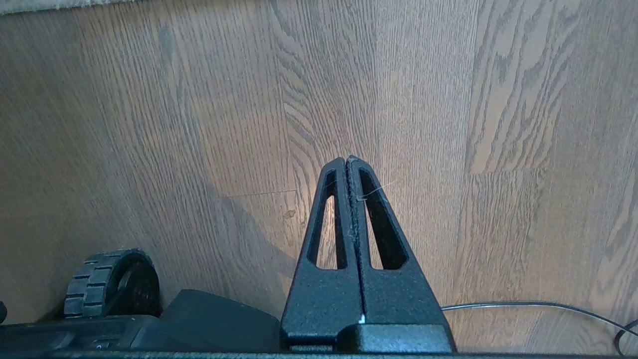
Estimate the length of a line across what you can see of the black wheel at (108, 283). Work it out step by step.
Real span ≈ 12.4 cm
Edges: (69, 284), (158, 282)
Apparent span = √((158 − 69)² + (284 − 282)²) = 89 px
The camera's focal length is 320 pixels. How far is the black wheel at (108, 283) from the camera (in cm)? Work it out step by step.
Distance = focal length × real span / apparent span = 320 × 12.4 / 89 = 44.6 cm
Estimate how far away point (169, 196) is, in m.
0.488
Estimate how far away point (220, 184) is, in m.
0.479
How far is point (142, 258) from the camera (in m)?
0.512
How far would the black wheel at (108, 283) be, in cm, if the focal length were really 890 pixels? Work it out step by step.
Distance = focal length × real span / apparent span = 890 × 12.4 / 89 = 124.0 cm
